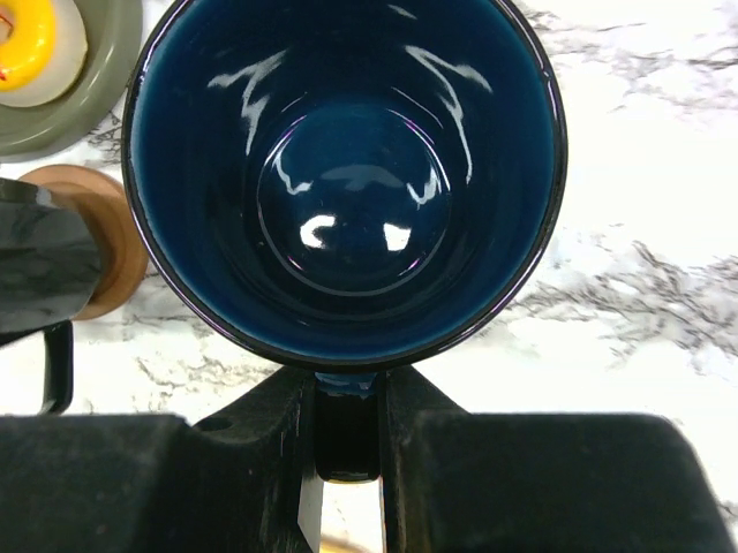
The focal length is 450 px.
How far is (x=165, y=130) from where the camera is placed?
0.321 feet

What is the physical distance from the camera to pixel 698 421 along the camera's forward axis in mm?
281

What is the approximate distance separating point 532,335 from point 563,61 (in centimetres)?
16.1

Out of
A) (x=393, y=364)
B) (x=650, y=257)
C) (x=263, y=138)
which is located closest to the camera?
(x=393, y=364)

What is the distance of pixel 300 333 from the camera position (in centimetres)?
10.7

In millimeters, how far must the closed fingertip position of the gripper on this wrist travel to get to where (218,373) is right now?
157

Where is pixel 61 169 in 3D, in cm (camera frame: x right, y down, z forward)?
(-17.6, -6.2, 25.3)

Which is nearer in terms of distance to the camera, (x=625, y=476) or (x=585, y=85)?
(x=625, y=476)

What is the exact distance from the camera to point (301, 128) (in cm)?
13.8

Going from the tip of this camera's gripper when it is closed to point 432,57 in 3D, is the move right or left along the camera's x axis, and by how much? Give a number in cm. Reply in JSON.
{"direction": "right", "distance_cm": 2.1}

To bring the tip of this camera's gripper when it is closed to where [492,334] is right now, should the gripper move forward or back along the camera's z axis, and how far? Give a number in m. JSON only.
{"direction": "forward", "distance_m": 0.125}

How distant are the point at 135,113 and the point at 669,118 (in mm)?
286

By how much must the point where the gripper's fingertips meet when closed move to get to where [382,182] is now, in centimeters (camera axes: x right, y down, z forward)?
(0.9, -5.0, -0.8)

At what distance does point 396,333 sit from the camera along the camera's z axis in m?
0.104

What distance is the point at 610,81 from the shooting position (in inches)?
10.18

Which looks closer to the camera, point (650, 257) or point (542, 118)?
point (542, 118)

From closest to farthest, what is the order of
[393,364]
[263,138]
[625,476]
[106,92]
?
[625,476] < [393,364] < [263,138] < [106,92]

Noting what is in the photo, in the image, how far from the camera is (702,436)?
28.2cm

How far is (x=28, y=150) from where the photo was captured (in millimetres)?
251

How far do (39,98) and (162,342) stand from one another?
0.482 ft

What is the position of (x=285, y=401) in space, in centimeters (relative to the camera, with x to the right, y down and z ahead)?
(-1.7, 2.3, 8.6)

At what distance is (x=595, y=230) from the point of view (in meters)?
0.268

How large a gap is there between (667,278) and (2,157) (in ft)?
1.295

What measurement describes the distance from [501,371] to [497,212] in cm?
18.4

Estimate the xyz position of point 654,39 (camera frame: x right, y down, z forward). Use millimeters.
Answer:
(162, -137, 256)

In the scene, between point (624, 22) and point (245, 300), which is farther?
point (624, 22)

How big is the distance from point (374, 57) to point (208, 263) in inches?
2.76
